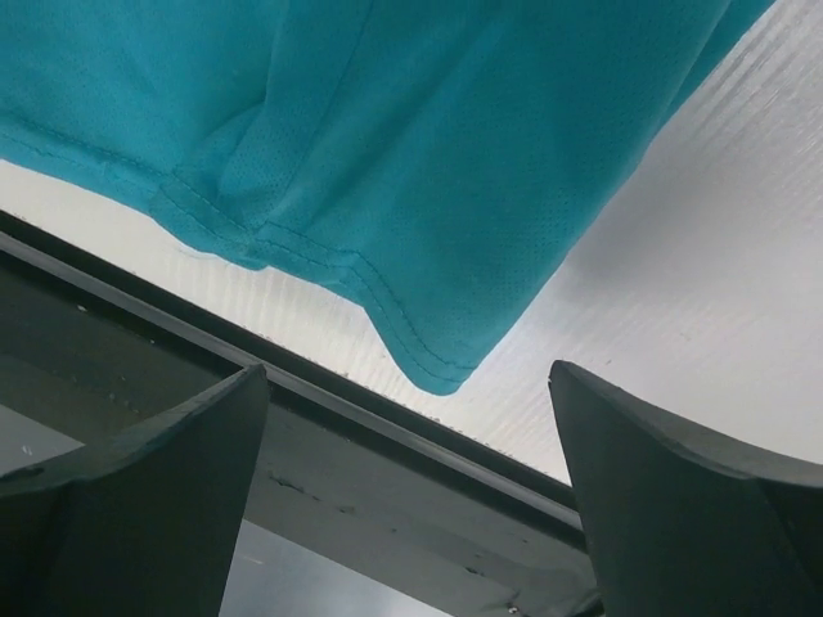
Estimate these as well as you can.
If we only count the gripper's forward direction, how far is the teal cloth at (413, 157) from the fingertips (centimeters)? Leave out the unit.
4.3
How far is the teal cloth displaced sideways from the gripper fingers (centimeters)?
0.1 to the right
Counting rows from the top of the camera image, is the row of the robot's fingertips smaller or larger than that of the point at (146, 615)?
smaller
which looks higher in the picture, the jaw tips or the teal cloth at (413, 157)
the teal cloth at (413, 157)
